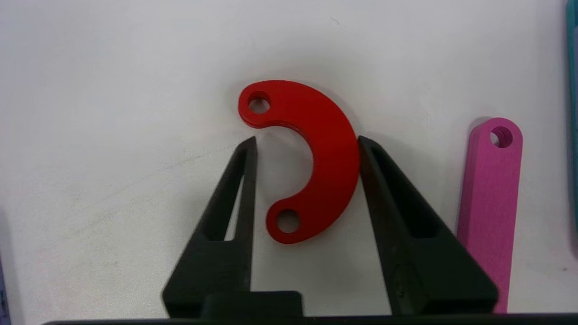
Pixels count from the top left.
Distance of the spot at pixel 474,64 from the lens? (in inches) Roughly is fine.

Its depth is about 5 inches.

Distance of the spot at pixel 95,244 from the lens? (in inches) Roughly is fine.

Its depth is about 5 inches.

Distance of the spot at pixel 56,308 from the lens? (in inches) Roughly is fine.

Its depth is about 5 inches.

